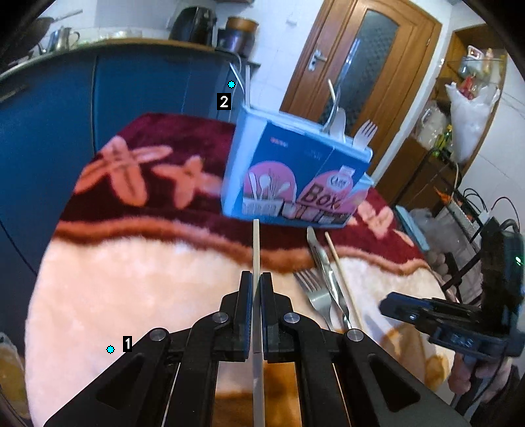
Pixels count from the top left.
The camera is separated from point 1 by 9 centimetres.
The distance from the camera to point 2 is 104 centimetres.
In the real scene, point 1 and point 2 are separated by 135 centimetres, point to point.
